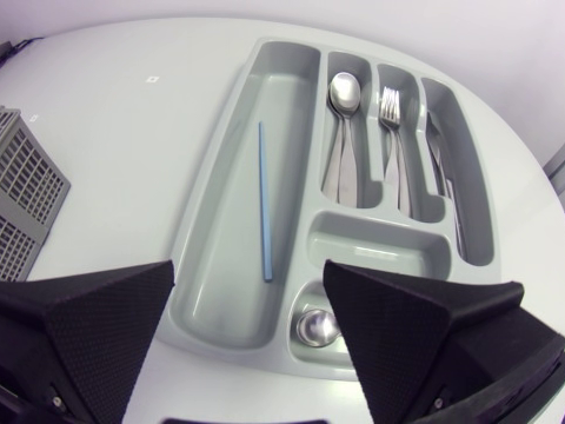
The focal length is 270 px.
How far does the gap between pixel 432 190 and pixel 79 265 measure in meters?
0.353

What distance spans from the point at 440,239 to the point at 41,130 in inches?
20.84

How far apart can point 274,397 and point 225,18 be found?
2.078 feet

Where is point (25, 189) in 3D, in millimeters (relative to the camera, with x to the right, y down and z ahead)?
(-232, -18, 158)

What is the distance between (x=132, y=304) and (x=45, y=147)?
1.191ft

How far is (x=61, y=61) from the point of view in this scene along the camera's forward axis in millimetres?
376

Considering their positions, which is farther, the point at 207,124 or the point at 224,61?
the point at 224,61

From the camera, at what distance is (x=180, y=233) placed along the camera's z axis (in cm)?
18.1

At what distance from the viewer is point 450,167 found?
282 millimetres

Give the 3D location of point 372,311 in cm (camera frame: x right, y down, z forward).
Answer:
(2.8, 3.0, 7.4)

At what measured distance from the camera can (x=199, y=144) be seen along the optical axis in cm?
27.5

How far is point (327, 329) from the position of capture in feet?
0.608

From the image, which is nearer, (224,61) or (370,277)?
(370,277)

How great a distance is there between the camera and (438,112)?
1.054 feet

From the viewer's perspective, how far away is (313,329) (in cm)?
18.1

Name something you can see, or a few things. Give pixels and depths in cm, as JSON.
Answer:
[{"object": "blue stick", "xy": [263, 201], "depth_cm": 24.1}]

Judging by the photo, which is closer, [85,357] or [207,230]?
[85,357]

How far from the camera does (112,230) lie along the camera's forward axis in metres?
0.217
